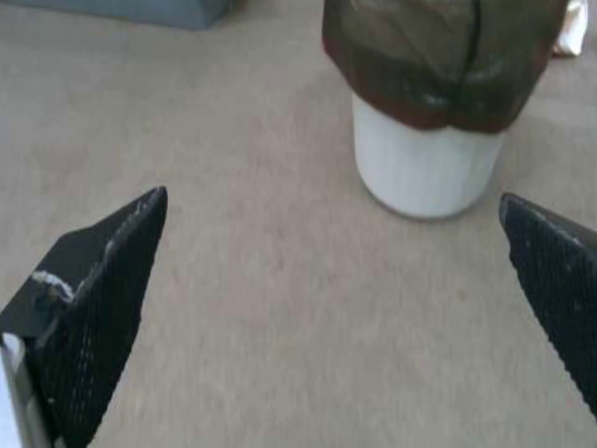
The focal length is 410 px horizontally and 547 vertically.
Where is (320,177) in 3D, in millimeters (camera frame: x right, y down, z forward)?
(33, -54, 628)

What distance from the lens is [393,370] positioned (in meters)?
0.45

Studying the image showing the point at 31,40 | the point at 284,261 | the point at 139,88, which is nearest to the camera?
the point at 284,261

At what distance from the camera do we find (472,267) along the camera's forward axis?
0.52 metres

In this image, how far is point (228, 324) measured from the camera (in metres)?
0.49

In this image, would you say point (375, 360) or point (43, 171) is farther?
point (43, 171)

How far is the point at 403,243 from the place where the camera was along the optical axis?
1.782 ft

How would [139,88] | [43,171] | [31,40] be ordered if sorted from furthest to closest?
[31,40]
[139,88]
[43,171]

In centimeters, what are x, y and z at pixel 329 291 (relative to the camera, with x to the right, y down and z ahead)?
(3.8, 6.4, 51.0)

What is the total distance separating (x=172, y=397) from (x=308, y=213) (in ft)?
0.85

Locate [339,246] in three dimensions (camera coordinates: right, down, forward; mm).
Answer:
(55, 23, 550)

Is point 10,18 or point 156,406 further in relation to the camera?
point 10,18

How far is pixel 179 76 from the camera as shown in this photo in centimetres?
83.1

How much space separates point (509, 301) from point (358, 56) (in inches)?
11.02

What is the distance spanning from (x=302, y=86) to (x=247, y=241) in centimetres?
30.9

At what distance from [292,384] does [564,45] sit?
689 millimetres

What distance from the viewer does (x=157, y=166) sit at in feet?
2.20

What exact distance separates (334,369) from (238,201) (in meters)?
0.25

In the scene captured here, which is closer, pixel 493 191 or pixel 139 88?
pixel 493 191

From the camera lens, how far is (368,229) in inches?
22.15

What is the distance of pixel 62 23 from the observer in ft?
3.32

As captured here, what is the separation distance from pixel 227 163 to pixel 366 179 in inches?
9.11

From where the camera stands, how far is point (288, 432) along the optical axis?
0.42 meters
